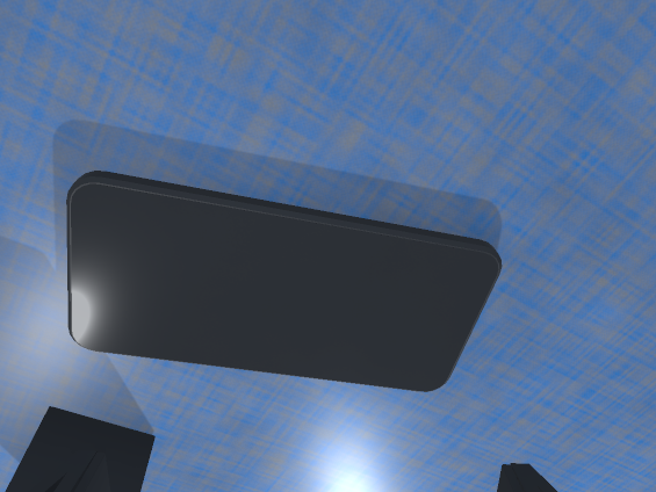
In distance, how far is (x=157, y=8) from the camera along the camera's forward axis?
0.145 metres

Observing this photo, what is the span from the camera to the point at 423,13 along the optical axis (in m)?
0.151

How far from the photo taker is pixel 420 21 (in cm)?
15.2

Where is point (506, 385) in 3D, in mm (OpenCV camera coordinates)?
(83, 65, 235)

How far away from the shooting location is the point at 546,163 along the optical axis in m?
0.179

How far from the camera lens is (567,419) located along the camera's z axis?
0.821ft

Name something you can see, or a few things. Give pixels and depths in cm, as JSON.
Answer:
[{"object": "phone", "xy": [268, 284], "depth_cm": 18.7}, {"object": "block", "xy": [87, 435], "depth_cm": 21.7}]

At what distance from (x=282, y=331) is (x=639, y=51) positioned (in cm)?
15.6

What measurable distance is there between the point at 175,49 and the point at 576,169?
142mm

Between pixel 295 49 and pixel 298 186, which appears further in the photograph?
pixel 298 186

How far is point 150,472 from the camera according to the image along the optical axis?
0.248m

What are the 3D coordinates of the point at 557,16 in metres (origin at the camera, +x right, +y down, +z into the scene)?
(0.070, -0.070, 0.154)

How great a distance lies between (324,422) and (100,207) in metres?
0.141

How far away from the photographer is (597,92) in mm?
167

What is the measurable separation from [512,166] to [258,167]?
0.089 meters

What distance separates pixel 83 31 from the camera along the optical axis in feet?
0.481
